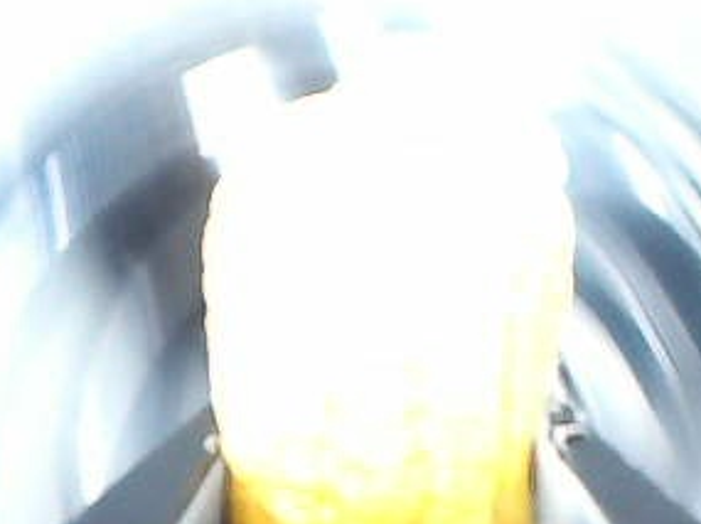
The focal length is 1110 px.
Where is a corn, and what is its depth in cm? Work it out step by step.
Position in the image: (389, 239)
Endpoints: (222, 445), (532, 445)
Apparent size = 532 − 222 = 310 px
Physical size ≈ 3.0 cm
Distance = focal length × physical size / apparent size = 1110 × 3.0 / 310 = 10.7 cm
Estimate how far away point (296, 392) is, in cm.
10.2
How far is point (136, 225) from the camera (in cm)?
32.7
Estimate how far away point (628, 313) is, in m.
0.361
